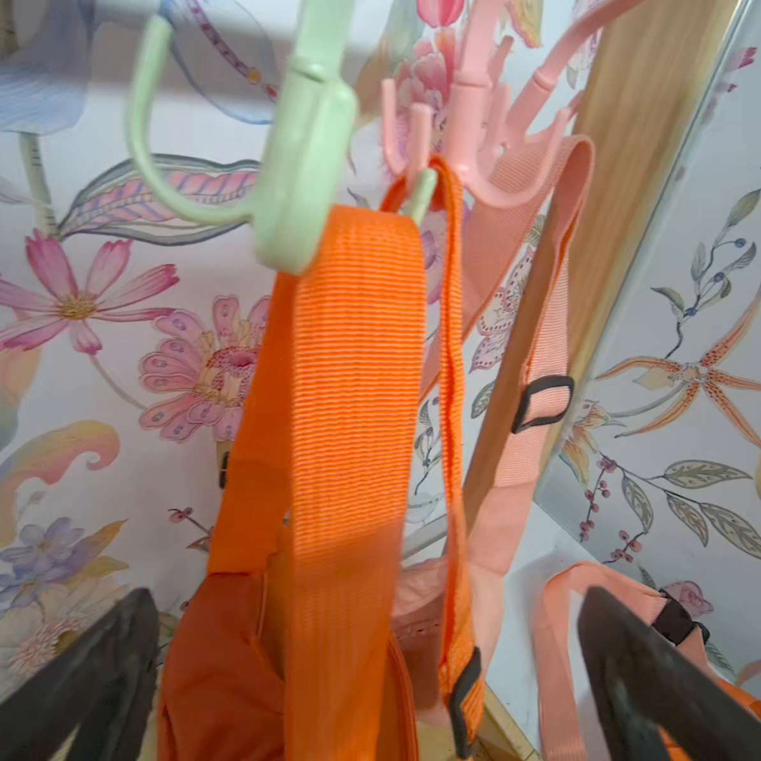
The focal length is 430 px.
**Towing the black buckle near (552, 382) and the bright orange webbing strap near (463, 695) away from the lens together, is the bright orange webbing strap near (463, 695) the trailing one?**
Yes

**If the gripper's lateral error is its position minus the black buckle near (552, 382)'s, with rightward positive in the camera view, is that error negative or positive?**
Negative

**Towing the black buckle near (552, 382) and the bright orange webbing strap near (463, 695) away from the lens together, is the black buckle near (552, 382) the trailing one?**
No

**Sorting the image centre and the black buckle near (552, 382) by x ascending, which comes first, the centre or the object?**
The centre

